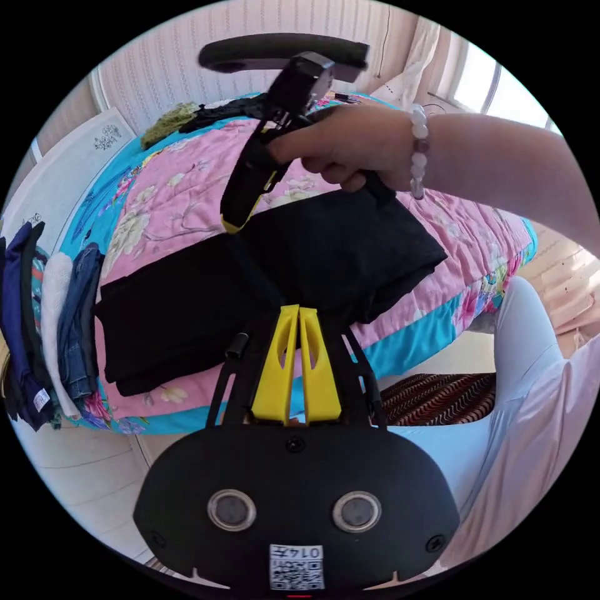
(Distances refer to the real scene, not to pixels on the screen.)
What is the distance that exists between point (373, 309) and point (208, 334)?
215 millimetres

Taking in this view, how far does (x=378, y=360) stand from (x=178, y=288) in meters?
0.34

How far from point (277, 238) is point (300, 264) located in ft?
0.18

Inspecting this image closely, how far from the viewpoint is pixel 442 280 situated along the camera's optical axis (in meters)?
0.27

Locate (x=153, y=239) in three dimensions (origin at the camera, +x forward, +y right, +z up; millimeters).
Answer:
(263, -301, 134)

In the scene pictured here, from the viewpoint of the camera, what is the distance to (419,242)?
0.24 m

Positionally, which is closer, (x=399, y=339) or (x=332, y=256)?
(x=332, y=256)

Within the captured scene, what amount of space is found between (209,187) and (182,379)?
39.1 cm

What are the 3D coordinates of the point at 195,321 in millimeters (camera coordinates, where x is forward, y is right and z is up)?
(204, -138, -19)

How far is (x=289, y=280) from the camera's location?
0.723 ft

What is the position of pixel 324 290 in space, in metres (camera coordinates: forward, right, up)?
(0.217, 0.027, 0.020)

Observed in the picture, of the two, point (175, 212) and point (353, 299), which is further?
point (175, 212)

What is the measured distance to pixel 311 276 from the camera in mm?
221

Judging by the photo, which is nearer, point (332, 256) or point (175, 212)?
point (332, 256)

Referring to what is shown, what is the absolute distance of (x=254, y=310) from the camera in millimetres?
209

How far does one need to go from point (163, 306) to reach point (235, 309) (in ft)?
0.38

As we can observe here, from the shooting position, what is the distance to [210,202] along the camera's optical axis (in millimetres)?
288

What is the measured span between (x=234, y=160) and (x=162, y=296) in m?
0.40

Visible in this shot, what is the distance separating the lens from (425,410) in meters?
0.41

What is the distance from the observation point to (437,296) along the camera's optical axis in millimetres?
265

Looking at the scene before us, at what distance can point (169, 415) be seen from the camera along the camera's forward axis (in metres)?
0.22
